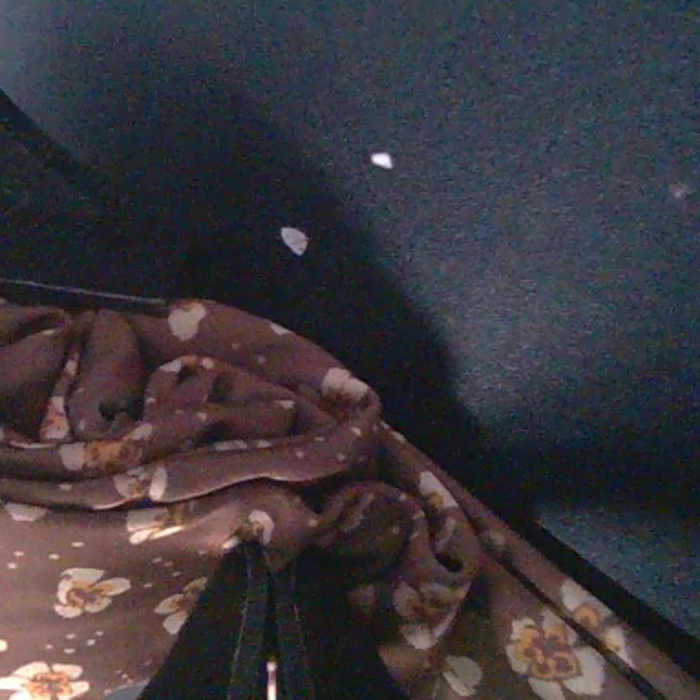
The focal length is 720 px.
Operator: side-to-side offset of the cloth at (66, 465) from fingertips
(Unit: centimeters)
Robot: left: 2.4 centimeters
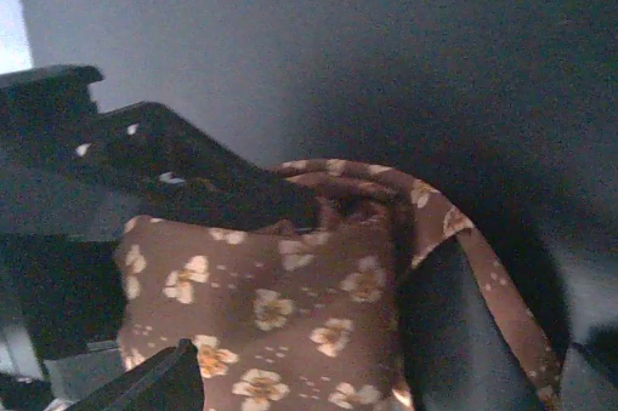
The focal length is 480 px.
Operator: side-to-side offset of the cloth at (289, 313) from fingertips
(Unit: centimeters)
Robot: left: 2.1 centimeters
